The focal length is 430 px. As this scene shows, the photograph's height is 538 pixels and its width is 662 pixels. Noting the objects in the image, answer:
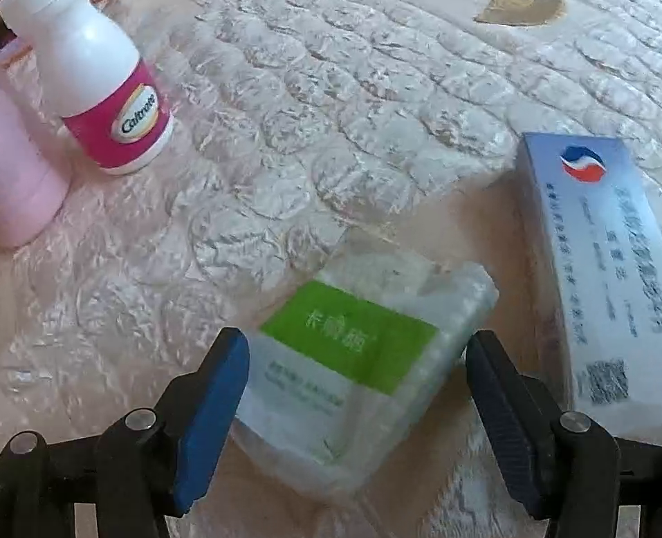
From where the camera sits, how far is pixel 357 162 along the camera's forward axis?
0.169 metres

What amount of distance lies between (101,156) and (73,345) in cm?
8.8

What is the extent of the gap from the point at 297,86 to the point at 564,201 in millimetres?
139

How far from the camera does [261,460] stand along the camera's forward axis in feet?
0.359

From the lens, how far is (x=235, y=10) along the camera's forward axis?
253 millimetres

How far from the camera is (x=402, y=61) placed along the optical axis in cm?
19.6

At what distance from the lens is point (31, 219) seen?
0.179m

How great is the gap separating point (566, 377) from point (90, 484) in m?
0.117

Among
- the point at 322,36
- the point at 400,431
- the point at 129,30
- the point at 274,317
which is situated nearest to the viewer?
the point at 400,431

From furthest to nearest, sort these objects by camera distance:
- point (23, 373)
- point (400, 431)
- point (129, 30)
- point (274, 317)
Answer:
point (129, 30) > point (23, 373) > point (274, 317) > point (400, 431)

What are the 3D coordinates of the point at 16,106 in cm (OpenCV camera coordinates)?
(-15.1, -7.2, 15.0)

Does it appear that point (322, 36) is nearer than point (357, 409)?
No

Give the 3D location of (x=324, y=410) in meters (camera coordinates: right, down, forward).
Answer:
(-0.002, 0.037, 0.108)

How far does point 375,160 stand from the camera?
0.167 meters

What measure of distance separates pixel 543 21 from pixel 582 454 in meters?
0.238

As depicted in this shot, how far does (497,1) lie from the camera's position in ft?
0.700

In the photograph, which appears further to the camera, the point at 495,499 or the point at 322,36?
the point at 322,36

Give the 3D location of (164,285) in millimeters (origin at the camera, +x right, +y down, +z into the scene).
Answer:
(-65, 7, 158)

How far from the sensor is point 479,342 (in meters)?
0.106

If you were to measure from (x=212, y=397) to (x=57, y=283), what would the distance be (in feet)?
0.421

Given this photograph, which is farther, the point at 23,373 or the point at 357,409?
the point at 23,373

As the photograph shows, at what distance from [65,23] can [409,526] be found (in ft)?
0.700

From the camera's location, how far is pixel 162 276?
0.525 feet
